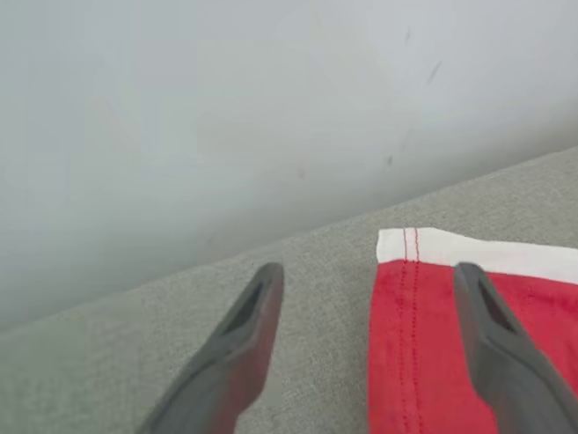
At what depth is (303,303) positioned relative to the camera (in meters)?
0.190

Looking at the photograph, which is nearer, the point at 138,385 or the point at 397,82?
the point at 138,385

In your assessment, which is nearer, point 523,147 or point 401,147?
point 401,147

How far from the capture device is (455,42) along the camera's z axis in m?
0.298

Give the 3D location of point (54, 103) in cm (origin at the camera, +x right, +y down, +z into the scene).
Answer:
(-12.0, -5.8, 24.6)

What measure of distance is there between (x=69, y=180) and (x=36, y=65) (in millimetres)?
70

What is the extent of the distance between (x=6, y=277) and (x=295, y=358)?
0.233 meters

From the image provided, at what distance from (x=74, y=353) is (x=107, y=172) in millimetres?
129

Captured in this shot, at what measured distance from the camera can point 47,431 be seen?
0.161 m

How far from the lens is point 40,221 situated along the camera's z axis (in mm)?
291

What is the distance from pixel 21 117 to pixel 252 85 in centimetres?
12.1

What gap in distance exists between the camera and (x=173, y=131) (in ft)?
0.911

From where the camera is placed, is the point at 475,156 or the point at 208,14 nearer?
the point at 208,14

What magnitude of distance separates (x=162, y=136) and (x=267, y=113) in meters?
0.065

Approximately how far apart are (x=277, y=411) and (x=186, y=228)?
202 millimetres

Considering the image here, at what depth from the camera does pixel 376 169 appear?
1.180ft

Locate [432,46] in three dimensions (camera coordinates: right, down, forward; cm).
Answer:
(10.0, -12.0, 29.5)

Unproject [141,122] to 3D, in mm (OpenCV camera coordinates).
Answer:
(-84, -54, 268)

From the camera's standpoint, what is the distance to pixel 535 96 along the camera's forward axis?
1.195 ft

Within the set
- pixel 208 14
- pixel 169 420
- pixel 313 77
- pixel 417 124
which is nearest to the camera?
pixel 169 420

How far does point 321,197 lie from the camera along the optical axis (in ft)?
1.181

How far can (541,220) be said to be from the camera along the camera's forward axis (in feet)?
0.705

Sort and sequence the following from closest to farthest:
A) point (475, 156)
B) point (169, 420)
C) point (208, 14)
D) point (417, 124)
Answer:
point (169, 420), point (208, 14), point (417, 124), point (475, 156)
